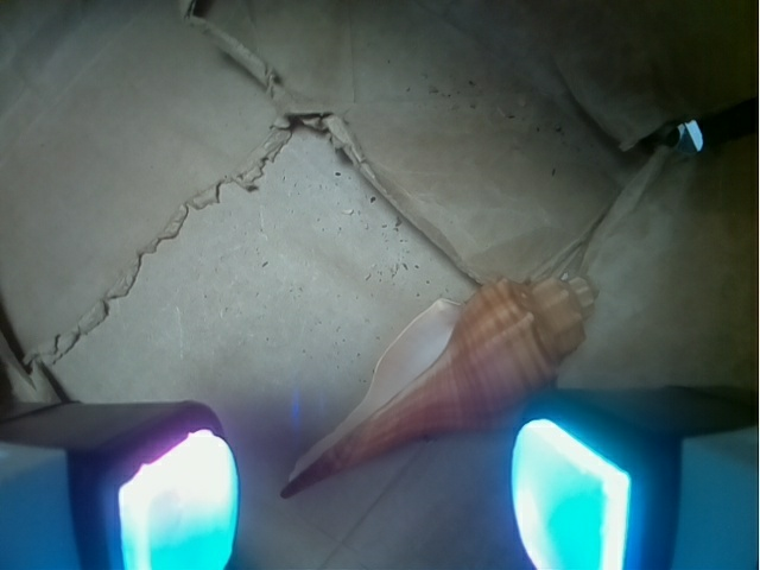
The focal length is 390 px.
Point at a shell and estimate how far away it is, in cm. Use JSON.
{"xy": [507, 343], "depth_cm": 7.6}
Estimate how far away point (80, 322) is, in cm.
10.8
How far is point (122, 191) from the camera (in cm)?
11.5
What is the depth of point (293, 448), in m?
0.102
